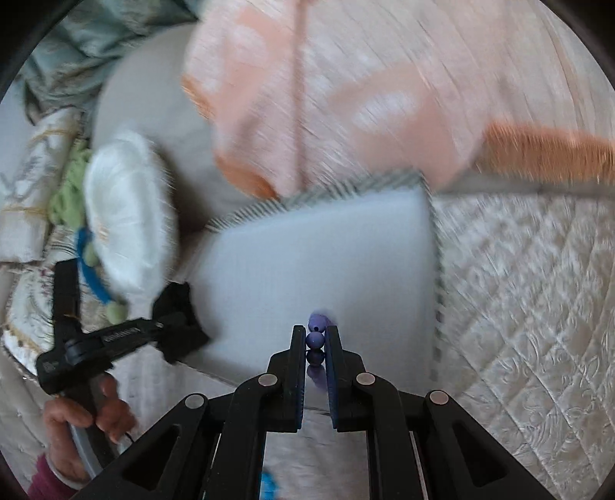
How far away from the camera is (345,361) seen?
87 millimetres

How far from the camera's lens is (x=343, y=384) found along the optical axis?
0.242ft

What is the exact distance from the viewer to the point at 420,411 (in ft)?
0.201

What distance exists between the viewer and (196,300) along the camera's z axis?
32.0 cm

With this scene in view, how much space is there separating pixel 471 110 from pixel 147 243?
1.543 ft

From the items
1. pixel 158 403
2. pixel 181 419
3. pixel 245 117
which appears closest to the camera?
pixel 181 419

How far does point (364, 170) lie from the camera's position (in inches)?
9.06

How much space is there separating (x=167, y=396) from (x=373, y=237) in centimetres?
33.1

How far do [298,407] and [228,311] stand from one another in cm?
22.5

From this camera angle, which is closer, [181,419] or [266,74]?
[181,419]

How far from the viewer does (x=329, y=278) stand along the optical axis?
0.747ft

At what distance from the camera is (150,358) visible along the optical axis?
0.317 meters

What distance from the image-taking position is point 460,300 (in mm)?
159

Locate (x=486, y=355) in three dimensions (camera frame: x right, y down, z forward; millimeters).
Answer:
(126, 58, 127)

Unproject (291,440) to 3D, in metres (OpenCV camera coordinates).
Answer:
(-0.014, 0.135, 0.156)

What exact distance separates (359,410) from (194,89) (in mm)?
394

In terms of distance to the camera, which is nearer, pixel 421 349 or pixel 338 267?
pixel 421 349
